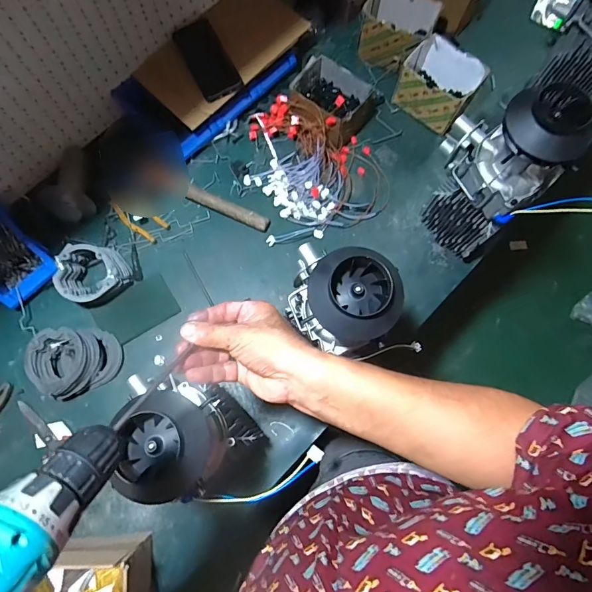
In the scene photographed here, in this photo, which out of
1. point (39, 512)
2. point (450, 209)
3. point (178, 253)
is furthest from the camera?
point (178, 253)

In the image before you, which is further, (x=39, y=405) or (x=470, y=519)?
(x=39, y=405)

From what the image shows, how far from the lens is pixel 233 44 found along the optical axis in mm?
801

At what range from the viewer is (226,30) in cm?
81.1

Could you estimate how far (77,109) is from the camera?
75.0 centimetres

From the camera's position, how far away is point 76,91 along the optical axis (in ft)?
2.367

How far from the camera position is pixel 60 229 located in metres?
0.770

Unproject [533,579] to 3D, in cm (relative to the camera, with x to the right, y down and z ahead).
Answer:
(11.7, 13.9, 19.4)

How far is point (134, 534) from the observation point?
64.6cm

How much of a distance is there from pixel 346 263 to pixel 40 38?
23.90 inches

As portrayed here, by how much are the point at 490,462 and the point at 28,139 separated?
868 mm

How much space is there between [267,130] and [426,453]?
0.687 metres

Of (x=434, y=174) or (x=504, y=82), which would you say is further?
(x=504, y=82)

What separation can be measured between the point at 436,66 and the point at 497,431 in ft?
2.546

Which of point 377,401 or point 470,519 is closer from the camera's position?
point 470,519

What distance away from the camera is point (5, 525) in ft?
0.667

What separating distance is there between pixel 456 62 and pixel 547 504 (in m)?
0.814

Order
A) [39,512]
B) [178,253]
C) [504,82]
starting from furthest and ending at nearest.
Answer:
[504,82] → [178,253] → [39,512]

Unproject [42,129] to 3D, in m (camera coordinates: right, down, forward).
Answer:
(-0.466, -0.307, 0.725)

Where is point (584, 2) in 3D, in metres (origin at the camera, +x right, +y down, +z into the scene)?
(0.479, -0.488, 0.655)

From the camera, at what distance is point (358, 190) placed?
2.642 feet

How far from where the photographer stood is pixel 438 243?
2.550 ft

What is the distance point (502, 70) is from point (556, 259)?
2.724 feet
